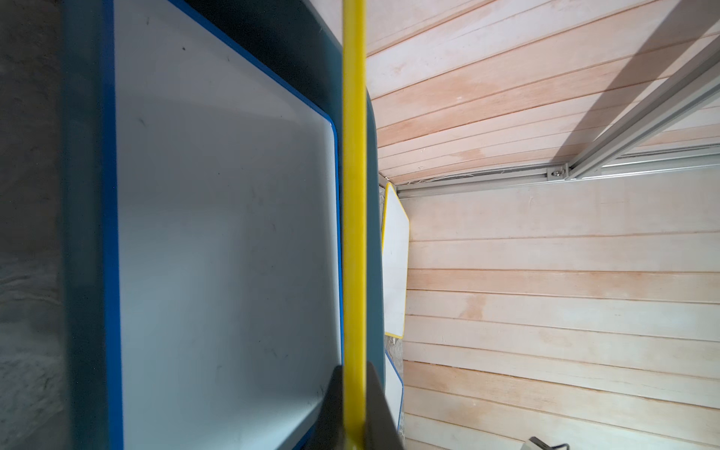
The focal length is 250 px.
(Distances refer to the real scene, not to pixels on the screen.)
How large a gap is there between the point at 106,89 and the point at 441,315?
0.717 m

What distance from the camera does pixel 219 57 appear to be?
0.163 meters

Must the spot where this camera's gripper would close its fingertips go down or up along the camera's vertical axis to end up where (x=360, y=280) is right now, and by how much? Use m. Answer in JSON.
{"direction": "up", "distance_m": 0.038}

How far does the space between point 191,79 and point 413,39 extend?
0.179 metres

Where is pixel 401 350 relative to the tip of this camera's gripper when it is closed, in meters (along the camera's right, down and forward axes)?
(0.117, 0.224, 0.521)

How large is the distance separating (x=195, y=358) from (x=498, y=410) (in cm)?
73.6

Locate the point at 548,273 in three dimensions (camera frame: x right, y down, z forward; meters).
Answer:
(0.450, 0.092, 0.580)

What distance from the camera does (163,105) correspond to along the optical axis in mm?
131

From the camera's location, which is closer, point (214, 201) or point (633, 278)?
point (214, 201)

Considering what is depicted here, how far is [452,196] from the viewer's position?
0.666 meters

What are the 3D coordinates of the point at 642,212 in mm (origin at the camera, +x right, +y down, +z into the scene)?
(589, -35, 512)

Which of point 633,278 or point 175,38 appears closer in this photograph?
point 175,38

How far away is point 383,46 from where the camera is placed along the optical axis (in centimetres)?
22.4

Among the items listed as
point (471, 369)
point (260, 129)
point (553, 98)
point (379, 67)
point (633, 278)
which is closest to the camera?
point (260, 129)

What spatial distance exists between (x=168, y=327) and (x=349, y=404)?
4.47 inches

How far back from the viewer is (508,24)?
0.208 m

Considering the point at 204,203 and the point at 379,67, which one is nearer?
the point at 204,203

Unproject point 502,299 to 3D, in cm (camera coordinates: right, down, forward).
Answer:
(36.6, 16.0, 61.8)

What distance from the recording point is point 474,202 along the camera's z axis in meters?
0.645

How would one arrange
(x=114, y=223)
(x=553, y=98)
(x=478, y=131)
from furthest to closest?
(x=478, y=131) > (x=553, y=98) > (x=114, y=223)

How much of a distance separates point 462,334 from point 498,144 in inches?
17.52

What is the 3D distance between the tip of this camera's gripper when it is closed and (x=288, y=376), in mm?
145

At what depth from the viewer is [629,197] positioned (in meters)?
0.520

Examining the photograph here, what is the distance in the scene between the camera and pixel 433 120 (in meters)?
0.360

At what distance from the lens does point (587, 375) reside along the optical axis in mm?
549

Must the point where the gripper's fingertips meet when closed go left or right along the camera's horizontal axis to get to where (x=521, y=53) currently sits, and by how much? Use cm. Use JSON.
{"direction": "right", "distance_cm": 16.0}

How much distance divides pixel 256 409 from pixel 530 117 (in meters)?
0.463
